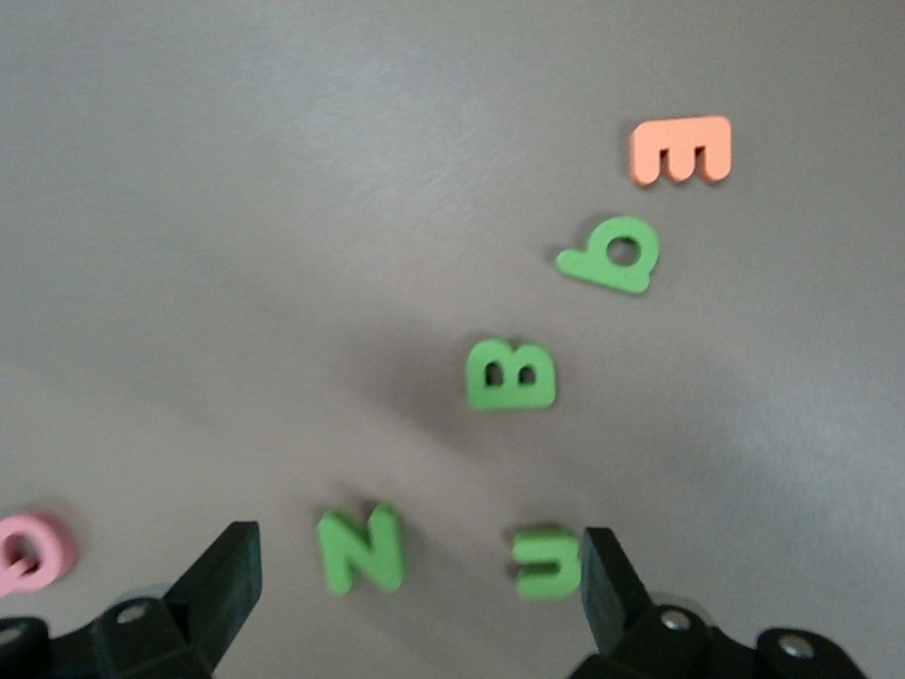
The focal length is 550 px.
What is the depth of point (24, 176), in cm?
21.0
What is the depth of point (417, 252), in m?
0.202
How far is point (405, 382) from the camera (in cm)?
20.9
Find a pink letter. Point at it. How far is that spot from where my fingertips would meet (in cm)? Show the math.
Where the fingertips would meet: at (422, 552), depth: about 16.4 cm
Pink letter: at (28, 552), depth: about 23.0 cm
Ahead = object depth - fingertip depth = 23.0 - 16.4 = 6.6 cm
Right of the fingertips: about -17.1 cm
Down from the fingertips: about 2.5 cm
Distance = sqrt(ahead^2 + right^2 + down^2) = sqrt(6.6^2 + (-17.1)^2 + 2.5^2) = 18.5 cm
